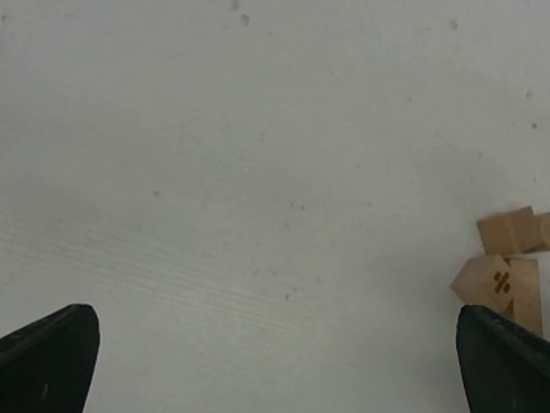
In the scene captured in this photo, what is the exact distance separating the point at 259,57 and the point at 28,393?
31.9 centimetres

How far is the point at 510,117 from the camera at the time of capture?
486 mm

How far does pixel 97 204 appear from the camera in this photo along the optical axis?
13.27 inches

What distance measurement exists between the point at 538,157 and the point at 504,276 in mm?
126

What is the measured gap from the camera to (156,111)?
0.361 m

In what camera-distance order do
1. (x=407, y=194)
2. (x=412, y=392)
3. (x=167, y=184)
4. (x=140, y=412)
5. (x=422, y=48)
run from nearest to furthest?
(x=140, y=412)
(x=167, y=184)
(x=412, y=392)
(x=407, y=194)
(x=422, y=48)

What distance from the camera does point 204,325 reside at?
34.8 centimetres

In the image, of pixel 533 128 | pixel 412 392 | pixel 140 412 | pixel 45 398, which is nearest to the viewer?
pixel 45 398

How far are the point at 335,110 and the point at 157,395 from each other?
0.218 meters

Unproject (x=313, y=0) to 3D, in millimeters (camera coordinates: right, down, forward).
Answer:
(27, -142, 424)

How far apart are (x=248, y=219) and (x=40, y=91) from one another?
0.137 m

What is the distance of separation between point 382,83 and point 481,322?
330 mm

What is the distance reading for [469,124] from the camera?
46.5 cm

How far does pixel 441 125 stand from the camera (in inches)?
17.81

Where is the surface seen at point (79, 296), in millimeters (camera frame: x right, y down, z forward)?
(-104, 48, 323)

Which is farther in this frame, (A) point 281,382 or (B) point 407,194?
(B) point 407,194

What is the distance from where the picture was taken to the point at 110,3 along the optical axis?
36.2cm

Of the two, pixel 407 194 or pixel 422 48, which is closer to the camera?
pixel 407 194

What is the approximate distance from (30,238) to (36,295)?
3.0 centimetres

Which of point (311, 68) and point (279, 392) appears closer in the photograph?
point (279, 392)

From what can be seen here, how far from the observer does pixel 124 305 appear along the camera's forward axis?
13.05 inches

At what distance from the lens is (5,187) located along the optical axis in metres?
0.319

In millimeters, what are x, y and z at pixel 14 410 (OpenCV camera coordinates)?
(-45, 35, 103)
